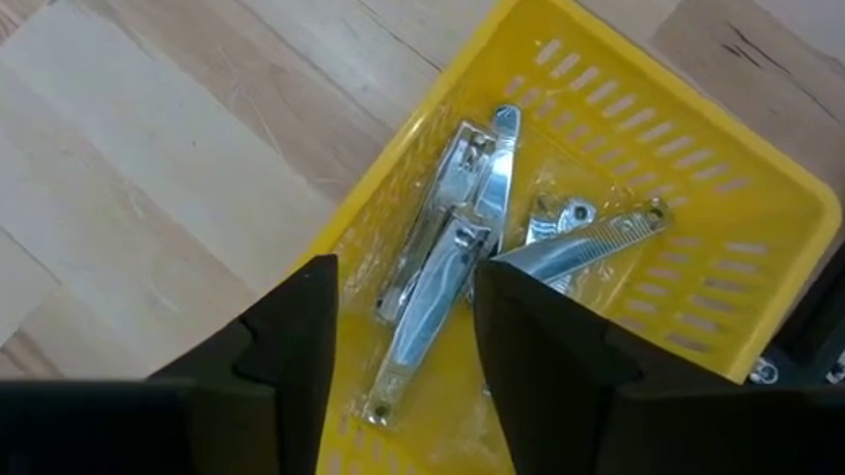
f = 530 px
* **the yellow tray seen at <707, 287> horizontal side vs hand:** Right
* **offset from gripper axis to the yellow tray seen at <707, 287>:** 0.102 m to the right; 0.034 m down
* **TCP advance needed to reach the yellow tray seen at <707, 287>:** 0.049 m
